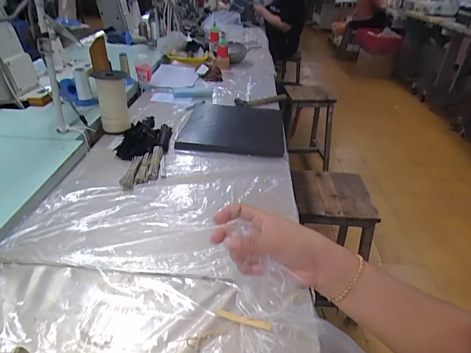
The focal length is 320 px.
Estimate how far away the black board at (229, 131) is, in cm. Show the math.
Edge pixels: (175, 139), (285, 148)
Physical span ≈ 34.1 cm
Span in the image = sqrt((285 - 175)^2 + (148 - 139)^2) = 110 px
Distance = focal length * physical span / span in the image = 320 * 34.1 / 110 = 99.2 cm
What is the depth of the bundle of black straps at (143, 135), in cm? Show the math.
Edge pixels: (114, 149), (171, 136)
Physical span ≈ 15.9 cm
Span in the image = sqrt((171 - 114)^2 + (149 - 136)^2) = 58 px
Distance = focal length * physical span / span in the image = 320 * 15.9 / 58 = 87.7 cm
